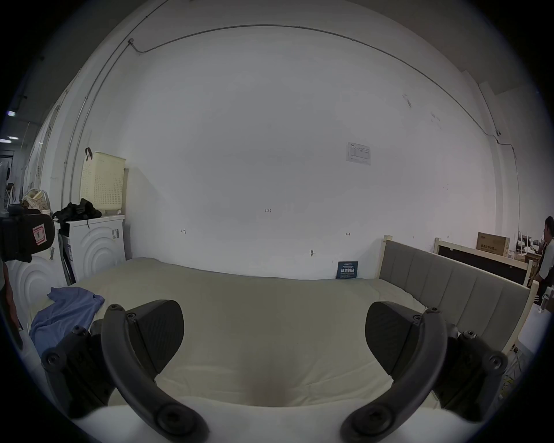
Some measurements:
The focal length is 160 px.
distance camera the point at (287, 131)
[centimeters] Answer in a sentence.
The camera is 107.5 cm from the point at (287, 131).
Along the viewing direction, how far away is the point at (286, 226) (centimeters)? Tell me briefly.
Around 112.9 cm.
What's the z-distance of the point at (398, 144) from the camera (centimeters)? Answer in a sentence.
It's 108.0 cm away.
